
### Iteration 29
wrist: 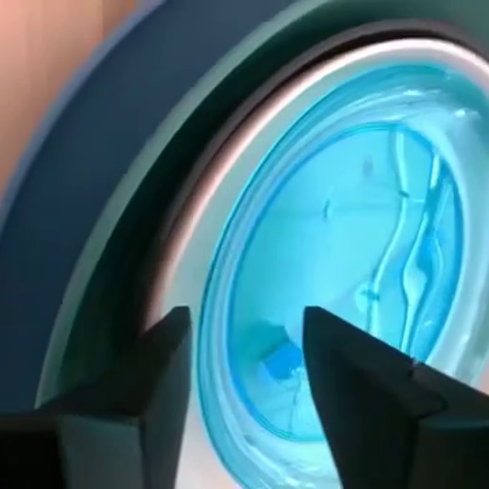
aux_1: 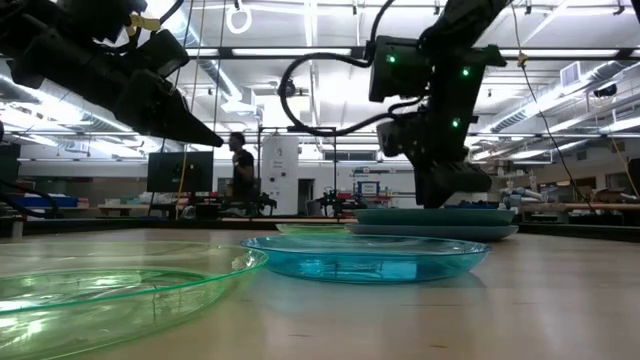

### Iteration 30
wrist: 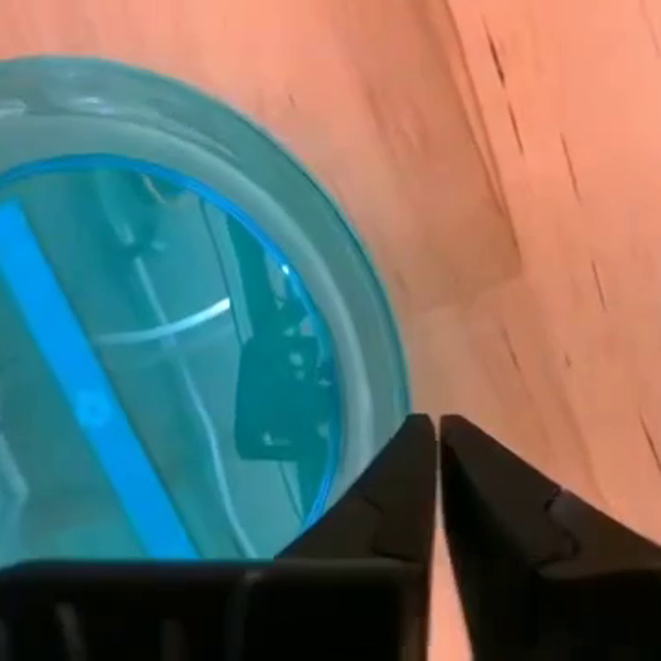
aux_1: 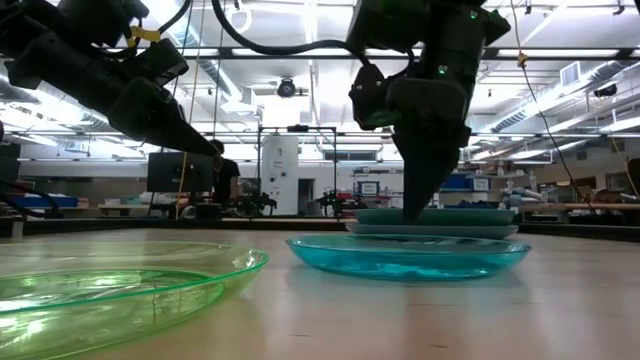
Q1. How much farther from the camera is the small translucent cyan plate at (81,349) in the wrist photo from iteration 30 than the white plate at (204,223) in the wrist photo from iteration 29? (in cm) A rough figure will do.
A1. 4

